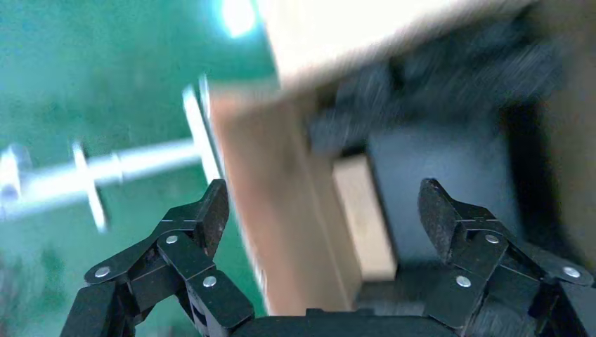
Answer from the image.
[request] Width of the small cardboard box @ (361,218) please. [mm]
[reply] Roughly 50 mm.
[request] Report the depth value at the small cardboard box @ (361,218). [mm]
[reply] It's roughly 433 mm from the lens.
